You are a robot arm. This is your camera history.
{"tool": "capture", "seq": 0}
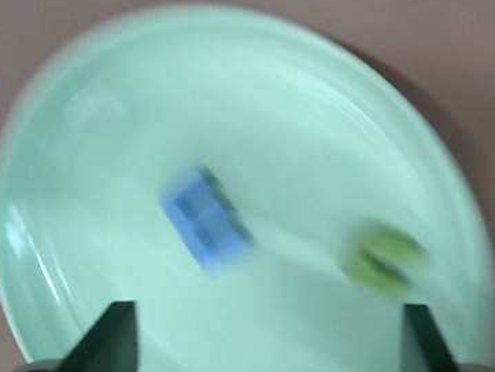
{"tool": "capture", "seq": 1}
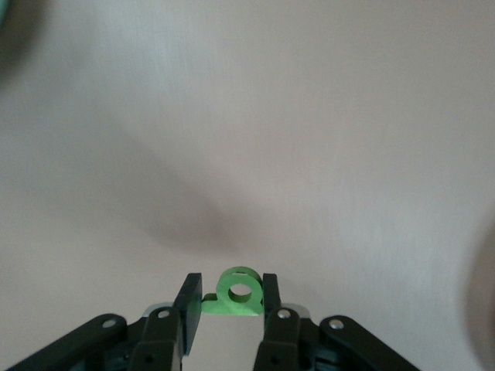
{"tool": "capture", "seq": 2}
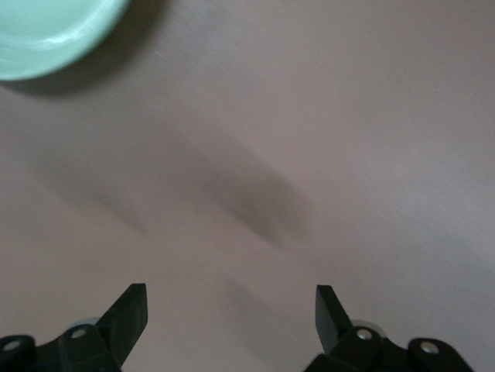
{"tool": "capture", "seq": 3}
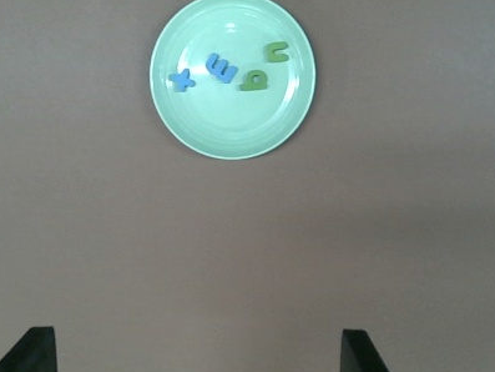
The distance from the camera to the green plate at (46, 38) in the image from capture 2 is 19.4 cm.
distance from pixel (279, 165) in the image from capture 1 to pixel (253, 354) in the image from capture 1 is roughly 13.7 cm
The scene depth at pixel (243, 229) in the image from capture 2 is 20.8 cm.
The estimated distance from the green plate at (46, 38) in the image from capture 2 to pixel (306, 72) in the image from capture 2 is 17.0 cm.
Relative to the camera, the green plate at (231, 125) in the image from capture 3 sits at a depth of 61.0 cm.
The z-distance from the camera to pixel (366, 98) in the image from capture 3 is 60.7 cm.
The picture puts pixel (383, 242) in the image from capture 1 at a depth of 20.4 cm.
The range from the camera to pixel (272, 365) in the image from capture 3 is 67.4 cm.
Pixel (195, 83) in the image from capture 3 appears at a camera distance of 60.1 cm.
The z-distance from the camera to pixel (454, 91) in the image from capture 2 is 17.2 cm.
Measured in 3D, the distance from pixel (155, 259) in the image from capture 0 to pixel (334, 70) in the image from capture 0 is 11.6 cm.
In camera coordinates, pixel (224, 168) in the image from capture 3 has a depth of 62.4 cm.
